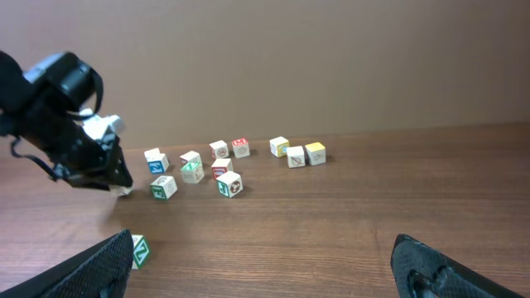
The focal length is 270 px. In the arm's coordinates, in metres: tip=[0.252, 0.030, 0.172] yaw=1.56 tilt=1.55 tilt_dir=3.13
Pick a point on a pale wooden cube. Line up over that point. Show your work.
Pale wooden cube: at (228, 180)
Going straight down, the gripper lands: below the picture
Offset right in the picture ≈ -0.077 m
Offset up in the picture ≈ 0.305 m
Picture right, in the arm's axes = (cos(yaw), sin(yaw)) = (cos(1.56), sin(1.56)) = (0.011, 1.000)
Picture up, in the arm's axes = (-sin(yaw), cos(yaw)) = (-1.000, 0.011)
Move = offset right × picture right + offset up × picture up = -0.077 × (0.011, 1.000) + 0.305 × (-1.000, 0.011) = (-0.306, -0.074) m
Goal = tip + move = (0.252, 0.030) + (-0.306, -0.074) = (-0.054, -0.044) m
Length of the move = √((-0.306)² + (-0.074)²) = 0.315 m
Lined up to begin with (within 0.02 m)? 0.315 ≥ 0.02, so no
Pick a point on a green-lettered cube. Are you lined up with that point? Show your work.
Green-lettered cube: at (142, 249)
Going straight down, the gripper lands: below the picture
Offset right in the picture ≈ -0.175 m
Offset up in the picture ≈ 0.178 m
Picture right, in the arm's axes = (cos(yaw), sin(yaw)) = (cos(1.56), sin(1.56)) = (0.011, 1.000)
Picture up, in the arm's axes = (-sin(yaw), cos(yaw)) = (-1.000, 0.011)
Move = offset right × picture right + offset up × picture up = -0.175 × (0.011, 1.000) + 0.178 × (-1.000, 0.011) = (-0.180, -0.173) m
Goal = tip + move = (0.252, 0.030) + (-0.180, -0.173) = (0.072, -0.143) m
Length of the move = √((-0.180)² + (-0.173)²) = 0.250 m
Lined up (within 0.02 m)? 0.250 ≥ 0.02, so no
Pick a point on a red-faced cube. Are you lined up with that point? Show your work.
Red-faced cube: at (221, 165)
Going straight down, the gripper lands: below the picture
Offset right in the picture ≈ -0.097 m
Offset up in the picture ≈ 0.356 m
Picture right, in the arm's axes = (cos(yaw), sin(yaw)) = (cos(1.56), sin(1.56)) = (0.011, 1.000)
Picture up, in the arm's axes = (-sin(yaw), cos(yaw)) = (-1.000, 0.011)
Move = offset right × picture right + offset up × picture up = -0.097 × (0.011, 1.000) + 0.356 × (-1.000, 0.011) = (-0.357, -0.093) m
Goal = tip + move = (0.252, 0.030) + (-0.357, -0.093) = (-0.105, -0.063) m
Length of the move = √((-0.357)² + (-0.093)²) = 0.369 m
Lined up (within 0.02 m)? 0.369 ≥ 0.02, so no
